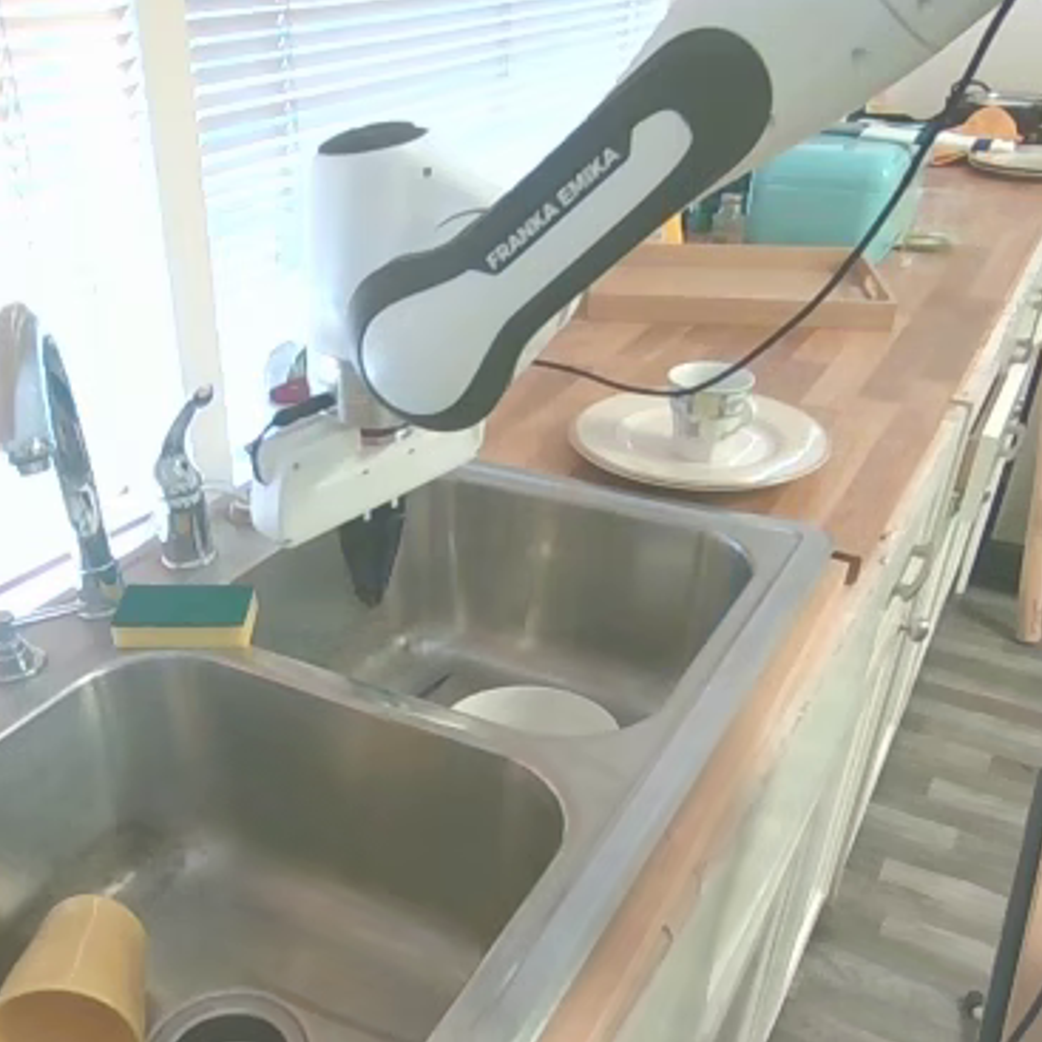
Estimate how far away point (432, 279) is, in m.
0.586
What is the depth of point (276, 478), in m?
0.745
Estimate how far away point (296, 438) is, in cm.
74.7
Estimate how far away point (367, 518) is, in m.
0.832
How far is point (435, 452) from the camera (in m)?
0.836
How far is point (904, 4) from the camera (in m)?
0.487
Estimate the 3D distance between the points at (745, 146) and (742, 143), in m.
0.004
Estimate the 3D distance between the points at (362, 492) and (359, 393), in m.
0.085
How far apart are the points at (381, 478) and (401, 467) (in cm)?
1.9
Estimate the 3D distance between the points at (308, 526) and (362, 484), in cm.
5.2
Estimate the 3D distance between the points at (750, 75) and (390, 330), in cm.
20.9
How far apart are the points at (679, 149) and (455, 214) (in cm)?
17.8
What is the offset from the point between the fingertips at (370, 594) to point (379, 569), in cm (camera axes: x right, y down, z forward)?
0.7, -1.8, -2.4
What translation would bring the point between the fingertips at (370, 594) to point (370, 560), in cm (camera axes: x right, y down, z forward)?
0.1, -2.4, -3.9
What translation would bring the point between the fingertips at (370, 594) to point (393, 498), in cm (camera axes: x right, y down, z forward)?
1.8, -6.9, -5.8
